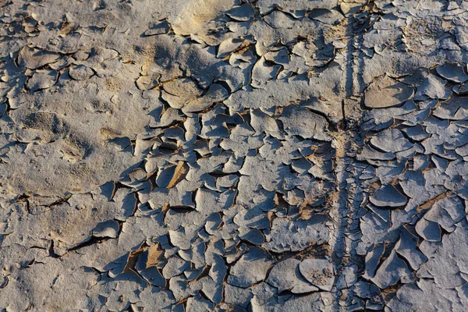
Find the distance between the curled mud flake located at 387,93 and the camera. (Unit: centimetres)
87.9 cm
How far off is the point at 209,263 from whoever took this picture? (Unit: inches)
31.2 in
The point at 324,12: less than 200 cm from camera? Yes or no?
yes
